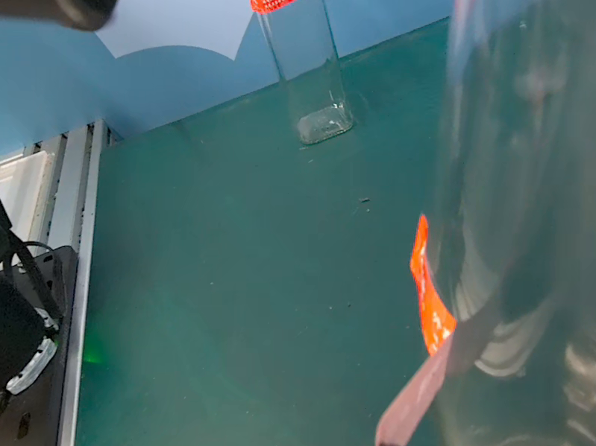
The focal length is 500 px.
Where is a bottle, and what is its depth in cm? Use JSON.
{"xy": [303, 52], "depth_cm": 43.2}
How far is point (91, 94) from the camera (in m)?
0.588
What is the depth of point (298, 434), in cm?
28.2
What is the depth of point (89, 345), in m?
0.358
